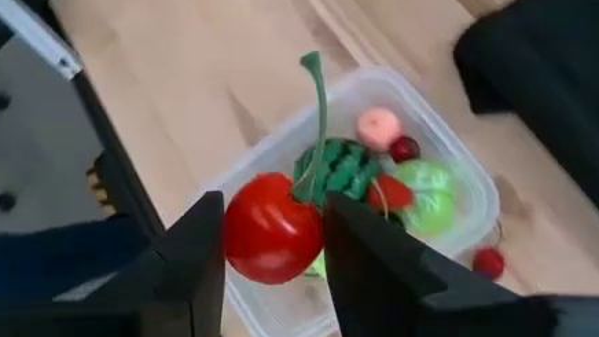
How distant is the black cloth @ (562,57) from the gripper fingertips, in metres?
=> Close to 0.285 m.
